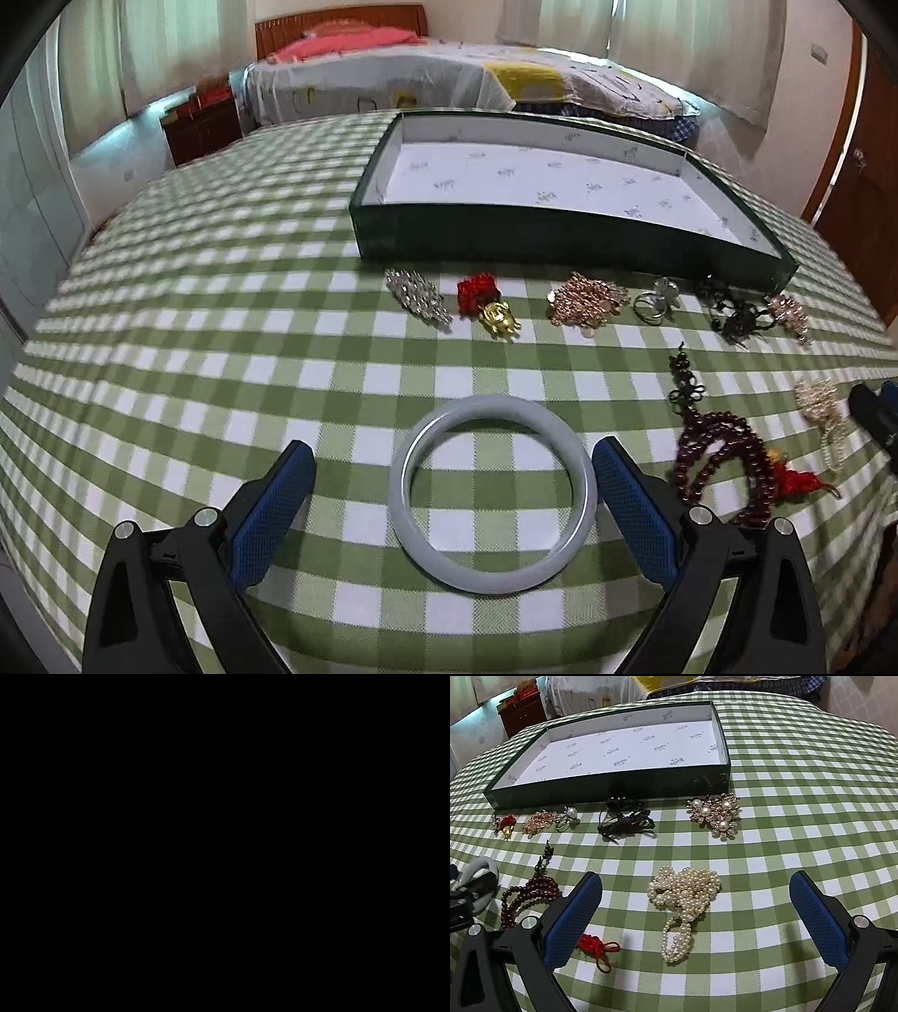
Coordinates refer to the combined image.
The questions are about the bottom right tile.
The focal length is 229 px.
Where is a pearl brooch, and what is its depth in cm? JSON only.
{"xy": [716, 812], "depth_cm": 19.7}
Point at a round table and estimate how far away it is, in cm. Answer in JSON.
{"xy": [844, 812], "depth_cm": 20.1}
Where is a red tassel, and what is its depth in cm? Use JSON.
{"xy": [596, 947], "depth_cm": 11.7}
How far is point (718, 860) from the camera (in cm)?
17.3
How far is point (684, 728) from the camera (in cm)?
35.3
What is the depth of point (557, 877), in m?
0.163
